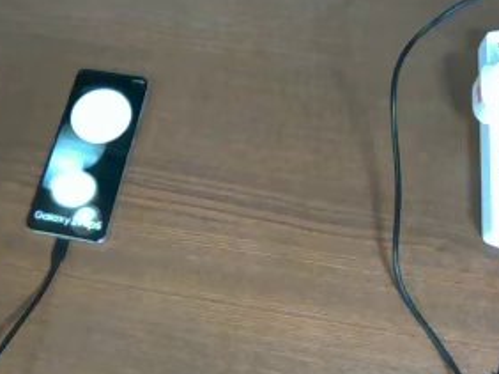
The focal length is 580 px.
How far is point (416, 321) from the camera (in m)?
0.455
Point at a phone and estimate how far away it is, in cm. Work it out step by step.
Pixel: (80, 179)
Edges: (53, 144), (125, 164)
Size in pixels = sqrt((125 - 53)^2 + (164 - 144)^2) = 75 px
True size ≈ 6.9 cm
Depth = focal length * true size / size in pixels = 580 * 6.9 / 75 = 53.4 cm
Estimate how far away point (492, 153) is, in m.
0.490
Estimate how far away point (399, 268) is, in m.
0.470
